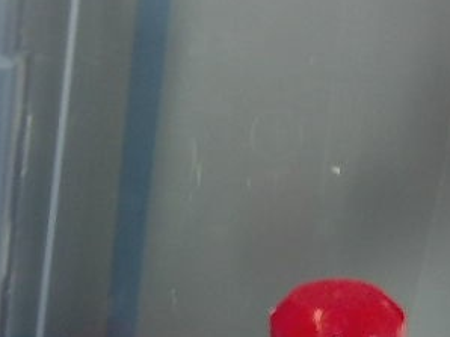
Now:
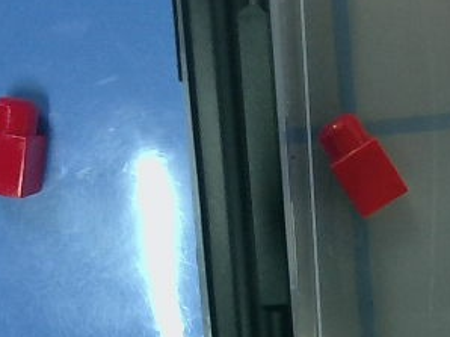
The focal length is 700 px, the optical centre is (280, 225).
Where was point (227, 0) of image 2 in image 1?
out of view
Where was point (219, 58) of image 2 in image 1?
out of view
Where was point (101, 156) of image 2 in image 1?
out of view
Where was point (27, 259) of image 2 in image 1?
out of view
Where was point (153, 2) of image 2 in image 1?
out of view
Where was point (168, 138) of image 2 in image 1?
out of view
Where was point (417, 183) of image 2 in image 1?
out of view
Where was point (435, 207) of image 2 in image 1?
out of view
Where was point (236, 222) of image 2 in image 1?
out of view
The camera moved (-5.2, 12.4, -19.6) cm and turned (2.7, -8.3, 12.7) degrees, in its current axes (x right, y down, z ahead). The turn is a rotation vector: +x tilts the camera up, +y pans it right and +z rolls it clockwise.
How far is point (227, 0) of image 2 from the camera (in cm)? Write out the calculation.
Match in image 1: out of view, so can't triangulate
Depth ≈ 26.0 cm
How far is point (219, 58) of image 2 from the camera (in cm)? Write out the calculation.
Match in image 1: out of view, so can't triangulate
Depth ≈ 26.2 cm
